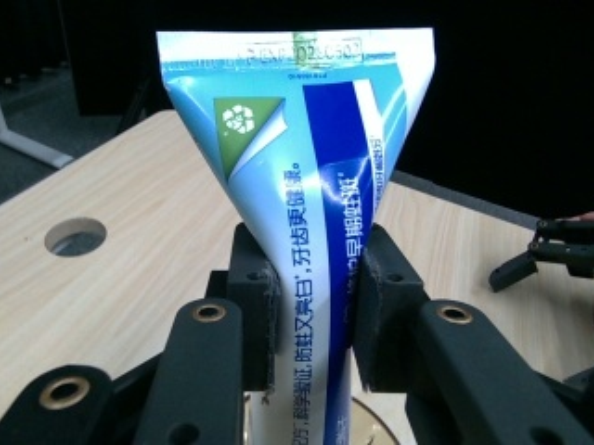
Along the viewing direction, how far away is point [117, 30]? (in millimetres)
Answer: 1301 millimetres.
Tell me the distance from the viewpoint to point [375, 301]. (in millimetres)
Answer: 78 millimetres.
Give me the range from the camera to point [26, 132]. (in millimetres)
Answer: 1532 millimetres.
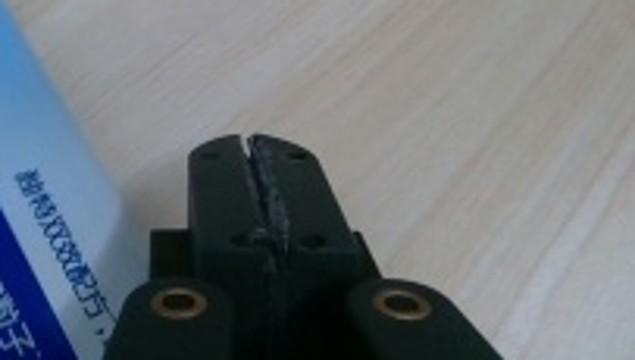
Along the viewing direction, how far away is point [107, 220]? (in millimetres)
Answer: 88 millimetres.
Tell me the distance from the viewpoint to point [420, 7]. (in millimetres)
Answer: 156 millimetres.
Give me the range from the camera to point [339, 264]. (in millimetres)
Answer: 80 millimetres.
